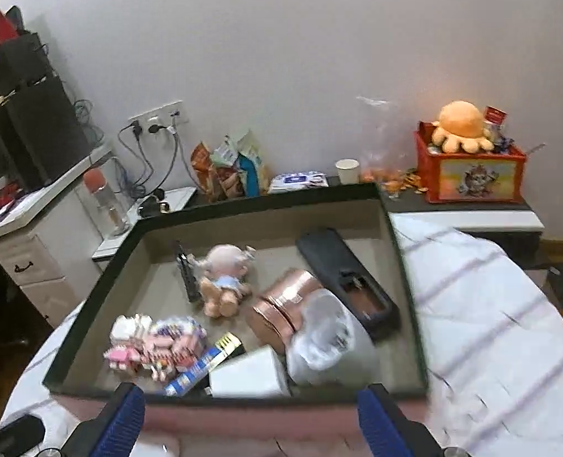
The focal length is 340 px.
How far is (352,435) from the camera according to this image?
0.182 m

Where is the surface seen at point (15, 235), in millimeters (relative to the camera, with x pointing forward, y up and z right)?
(852, 26, -840)

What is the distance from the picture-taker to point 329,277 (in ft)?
0.970

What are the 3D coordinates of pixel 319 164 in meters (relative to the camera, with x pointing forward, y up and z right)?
(1.195, 0.230, 0.135)

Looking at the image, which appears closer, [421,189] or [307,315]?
[307,315]

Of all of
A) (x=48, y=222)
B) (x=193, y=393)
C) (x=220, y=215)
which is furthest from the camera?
(x=48, y=222)

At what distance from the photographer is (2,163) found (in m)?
1.140

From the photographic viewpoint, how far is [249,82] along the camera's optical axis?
1.071 m

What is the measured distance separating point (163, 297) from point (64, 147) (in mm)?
1033

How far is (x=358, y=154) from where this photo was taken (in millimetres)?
1150

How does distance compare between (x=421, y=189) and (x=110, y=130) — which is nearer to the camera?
(x=421, y=189)

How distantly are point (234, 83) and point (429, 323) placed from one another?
3.412 feet

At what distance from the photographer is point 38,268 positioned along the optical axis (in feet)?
3.031

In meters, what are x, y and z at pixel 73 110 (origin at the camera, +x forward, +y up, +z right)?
(1.090, 0.502, -0.769)

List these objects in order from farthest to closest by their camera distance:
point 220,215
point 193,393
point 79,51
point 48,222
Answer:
point 79,51 > point 48,222 > point 220,215 > point 193,393

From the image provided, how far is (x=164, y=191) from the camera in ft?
4.399

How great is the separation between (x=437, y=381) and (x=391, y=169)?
0.965 meters

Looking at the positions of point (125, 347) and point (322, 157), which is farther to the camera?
point (322, 157)

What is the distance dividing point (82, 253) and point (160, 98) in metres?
0.621

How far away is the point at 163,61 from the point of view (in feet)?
3.457

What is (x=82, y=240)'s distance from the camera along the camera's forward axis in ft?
3.437

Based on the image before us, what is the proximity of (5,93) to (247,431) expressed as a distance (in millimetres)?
1290

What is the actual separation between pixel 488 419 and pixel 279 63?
3.559 ft
